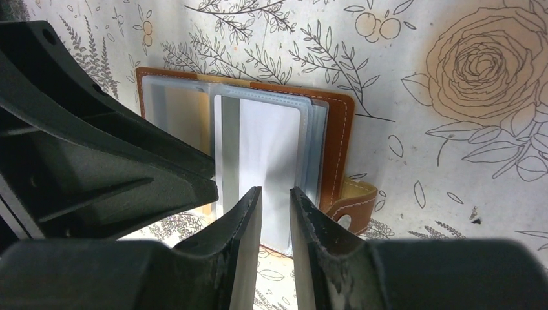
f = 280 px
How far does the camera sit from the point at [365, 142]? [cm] About 13.3 centimetres.
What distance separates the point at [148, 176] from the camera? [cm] 13.9 centimetres from the camera.
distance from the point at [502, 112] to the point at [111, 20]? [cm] 25.2 centimetres
